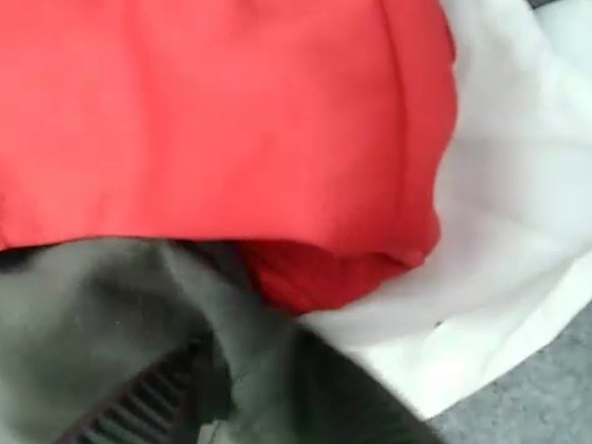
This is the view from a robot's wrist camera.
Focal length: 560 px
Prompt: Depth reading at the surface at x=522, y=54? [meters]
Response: 0.111 m

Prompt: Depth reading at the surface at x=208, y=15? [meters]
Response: 0.089 m

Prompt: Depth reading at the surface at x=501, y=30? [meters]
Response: 0.112 m

